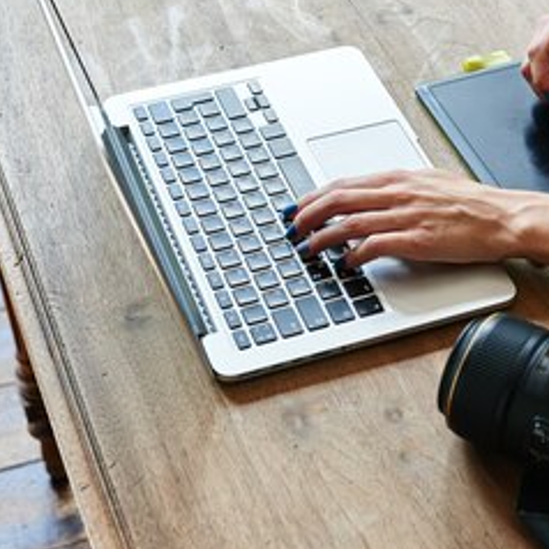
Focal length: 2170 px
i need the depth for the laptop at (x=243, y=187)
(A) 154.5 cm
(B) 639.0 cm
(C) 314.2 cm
A
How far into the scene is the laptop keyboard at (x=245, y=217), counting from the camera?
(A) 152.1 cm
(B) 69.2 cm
A
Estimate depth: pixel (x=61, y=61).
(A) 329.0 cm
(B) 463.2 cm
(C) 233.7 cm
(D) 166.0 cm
D
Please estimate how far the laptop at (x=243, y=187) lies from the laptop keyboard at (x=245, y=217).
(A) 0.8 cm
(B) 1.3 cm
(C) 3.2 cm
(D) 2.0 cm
C
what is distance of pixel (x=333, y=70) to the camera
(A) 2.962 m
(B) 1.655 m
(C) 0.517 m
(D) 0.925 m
B
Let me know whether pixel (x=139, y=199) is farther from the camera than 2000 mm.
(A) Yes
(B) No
B
